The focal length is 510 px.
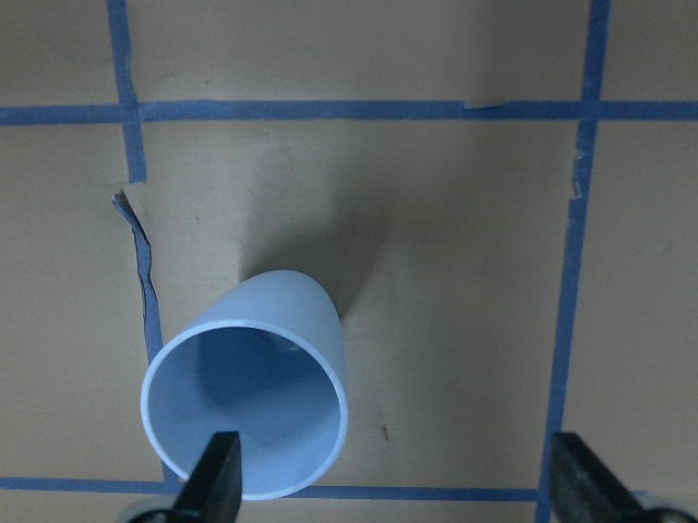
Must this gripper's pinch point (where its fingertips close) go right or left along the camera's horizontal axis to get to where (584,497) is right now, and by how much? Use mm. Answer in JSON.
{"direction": "right", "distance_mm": 44}

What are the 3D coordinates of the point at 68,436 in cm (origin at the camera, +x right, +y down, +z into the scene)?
(-18.0, 11.0, 32.1)

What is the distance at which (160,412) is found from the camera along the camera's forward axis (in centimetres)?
20.1

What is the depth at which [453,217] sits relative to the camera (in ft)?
0.903

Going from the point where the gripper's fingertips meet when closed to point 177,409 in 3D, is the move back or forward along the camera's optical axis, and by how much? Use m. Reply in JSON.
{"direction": "forward", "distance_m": 0.053}

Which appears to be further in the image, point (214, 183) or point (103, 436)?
point (103, 436)

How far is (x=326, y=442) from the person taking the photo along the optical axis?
20.9cm

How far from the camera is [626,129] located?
260 mm

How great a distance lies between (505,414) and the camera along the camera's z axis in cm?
30.7

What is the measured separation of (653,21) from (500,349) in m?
0.187

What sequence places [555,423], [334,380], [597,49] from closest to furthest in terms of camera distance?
[334,380] → [597,49] → [555,423]

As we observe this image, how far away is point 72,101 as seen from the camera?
0.264 m

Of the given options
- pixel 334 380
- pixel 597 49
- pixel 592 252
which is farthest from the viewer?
pixel 592 252

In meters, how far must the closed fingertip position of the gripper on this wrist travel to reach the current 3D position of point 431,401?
0.153

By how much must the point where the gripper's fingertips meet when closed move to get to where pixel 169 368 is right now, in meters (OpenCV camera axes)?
(-0.086, -0.015, 0.045)

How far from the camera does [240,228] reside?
28.0 cm

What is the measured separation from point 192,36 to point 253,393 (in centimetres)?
18.4

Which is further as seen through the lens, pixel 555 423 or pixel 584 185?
pixel 555 423

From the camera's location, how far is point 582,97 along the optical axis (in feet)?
0.842

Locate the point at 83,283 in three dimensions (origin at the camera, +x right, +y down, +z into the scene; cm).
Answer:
(-15.5, 1.2, 29.2)

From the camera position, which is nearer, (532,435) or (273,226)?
(273,226)

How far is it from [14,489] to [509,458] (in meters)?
0.324

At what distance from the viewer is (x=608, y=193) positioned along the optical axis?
26.9 centimetres

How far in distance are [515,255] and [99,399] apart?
0.866ft

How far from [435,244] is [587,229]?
3.23 inches

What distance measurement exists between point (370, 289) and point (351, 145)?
0.081m

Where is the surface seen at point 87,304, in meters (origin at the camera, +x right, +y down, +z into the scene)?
(-0.154, 0.024, 0.295)
